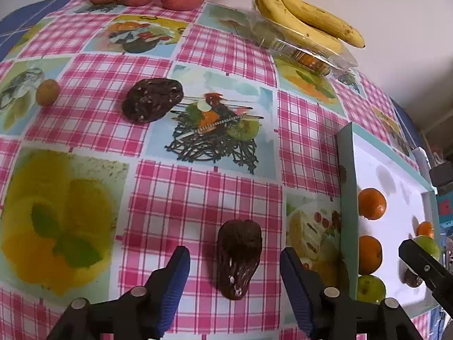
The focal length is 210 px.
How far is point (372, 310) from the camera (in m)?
0.063
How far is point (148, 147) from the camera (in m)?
0.156
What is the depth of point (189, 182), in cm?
15.8
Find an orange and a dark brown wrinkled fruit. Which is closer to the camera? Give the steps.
Orange: pixel (370, 251), depth ≈ 15.9 cm
Dark brown wrinkled fruit: pixel (239, 239), depth ≈ 12.8 cm
Depths: 12.8 < 15.9
Answer: dark brown wrinkled fruit
